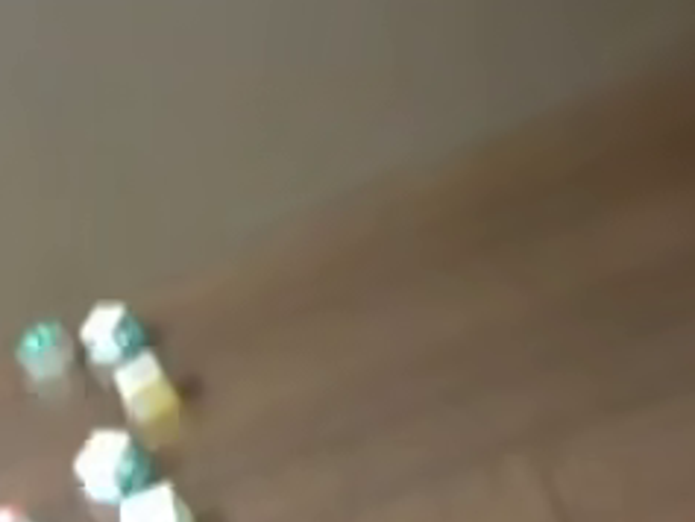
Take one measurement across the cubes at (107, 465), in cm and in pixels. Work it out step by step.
Physical size: about 4.1 cm
Endpoints: (80, 482), (141, 446)
Size in pixels = sqrt((141 - 80)^2 + (482 - 446)^2) = 71 px
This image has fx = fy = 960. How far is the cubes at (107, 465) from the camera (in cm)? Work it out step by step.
Depth = focal length * physical size / size in pixels = 960 * 4.1 / 71 = 55.4 cm
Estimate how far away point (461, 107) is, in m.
0.700
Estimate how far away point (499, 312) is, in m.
0.553
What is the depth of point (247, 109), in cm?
68.4
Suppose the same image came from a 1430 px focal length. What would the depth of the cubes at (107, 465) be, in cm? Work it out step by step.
Depth = focal length * physical size / size in pixels = 1430 * 4.1 / 71 = 82.6 cm
